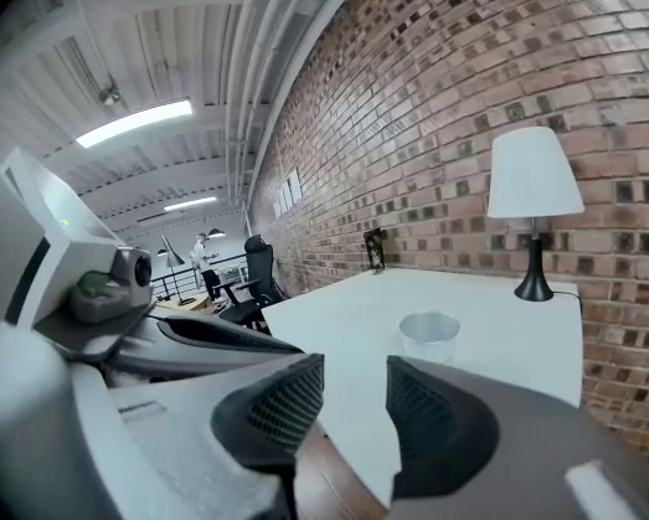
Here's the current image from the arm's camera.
How far does the point at x=232, y=103 lie from the point of view of this shot?
173 cm

between the point at x=278, y=232 and the point at x=516, y=200 which is further from camera
the point at x=278, y=232

Work out how far the point at x=407, y=410 is from the camera's viewpoint.
8 cm

please estimate depth for the point at x=292, y=289
296 cm

Depth estimate for the point at x=262, y=250, please.
194 cm

Distance of the point at x=385, y=263 from the lens?
91 cm

